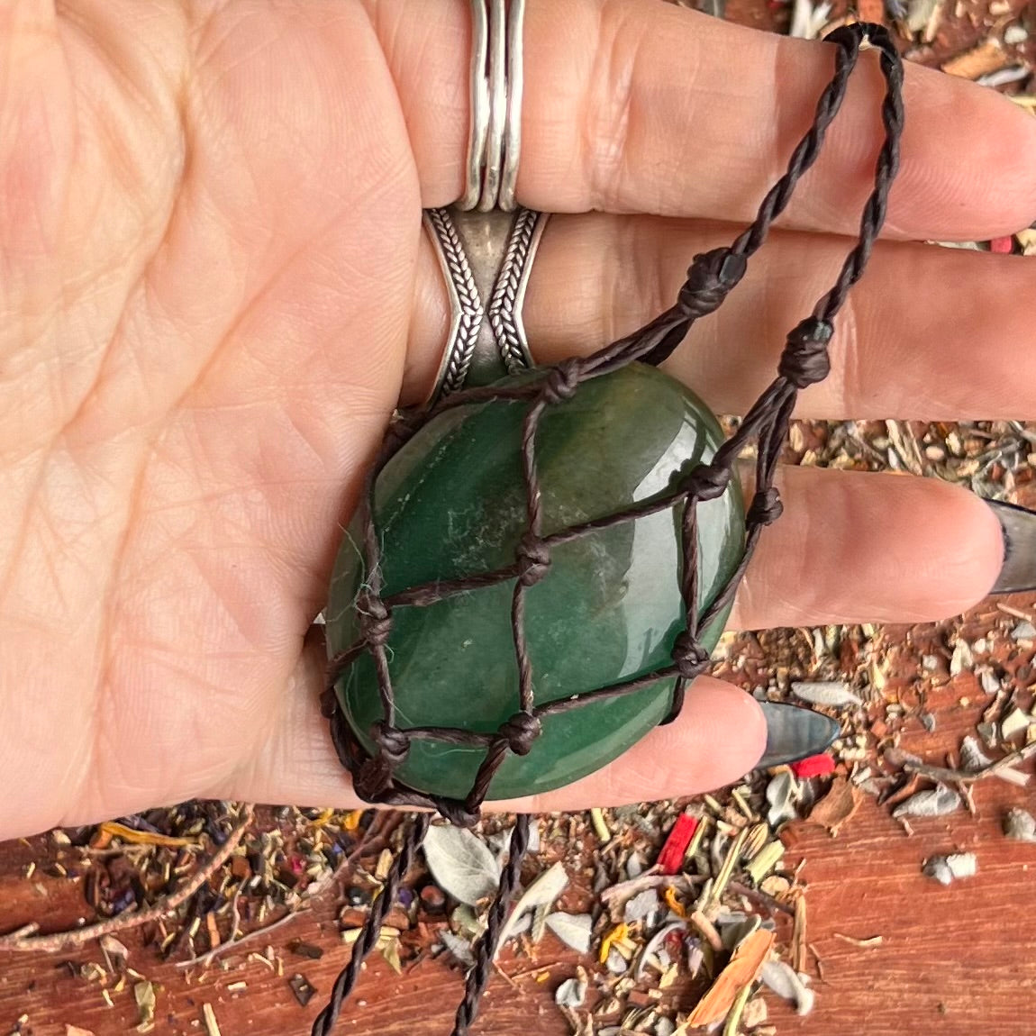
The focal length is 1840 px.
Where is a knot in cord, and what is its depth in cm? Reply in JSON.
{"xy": [807, 353], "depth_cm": 17.4}
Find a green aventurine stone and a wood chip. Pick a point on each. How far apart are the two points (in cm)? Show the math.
Green aventurine stone: pixel (575, 596), depth ≈ 17.4 cm
Wood chip: pixel (732, 979), depth ≈ 21.8 cm
Offset in the image plane ≈ 5.1 cm
Depth offset = 21.8 − 17.4 = 4.4 cm
Total distance = √(offset in the image plane² + depth offset²) = √(5.1² + 4.4²) = 6.7 cm
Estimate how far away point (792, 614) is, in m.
0.203
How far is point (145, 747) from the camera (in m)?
0.195
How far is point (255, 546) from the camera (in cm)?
19.2
